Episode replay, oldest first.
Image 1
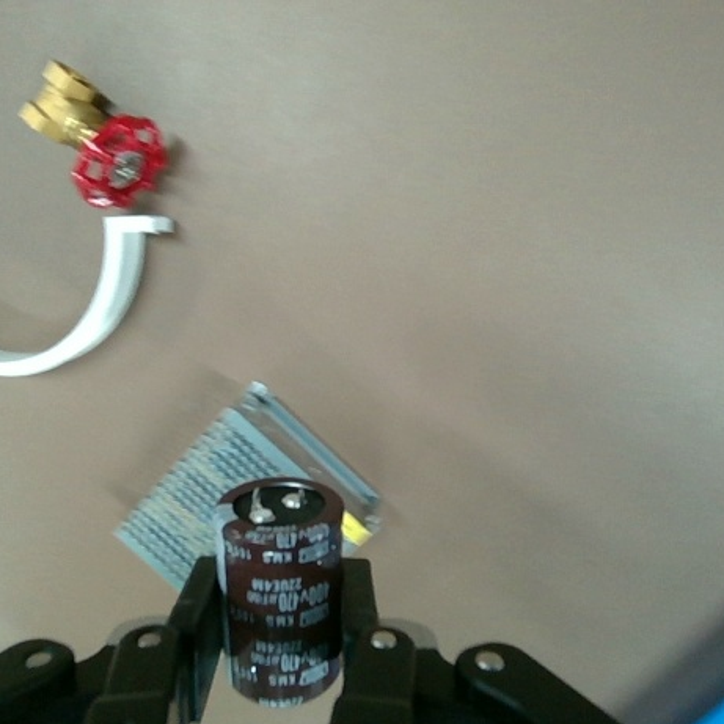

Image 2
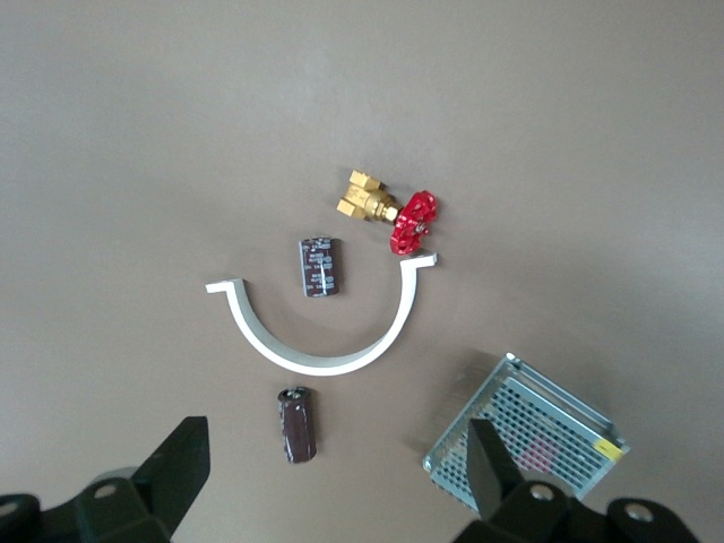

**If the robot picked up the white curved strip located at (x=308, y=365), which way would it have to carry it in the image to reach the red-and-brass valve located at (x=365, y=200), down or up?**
up

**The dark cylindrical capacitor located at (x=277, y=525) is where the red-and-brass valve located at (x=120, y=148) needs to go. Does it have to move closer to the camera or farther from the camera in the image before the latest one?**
closer

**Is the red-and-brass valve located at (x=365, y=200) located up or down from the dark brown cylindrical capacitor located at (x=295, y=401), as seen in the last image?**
up

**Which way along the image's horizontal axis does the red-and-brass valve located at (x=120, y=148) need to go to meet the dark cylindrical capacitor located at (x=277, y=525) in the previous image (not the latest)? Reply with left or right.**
right

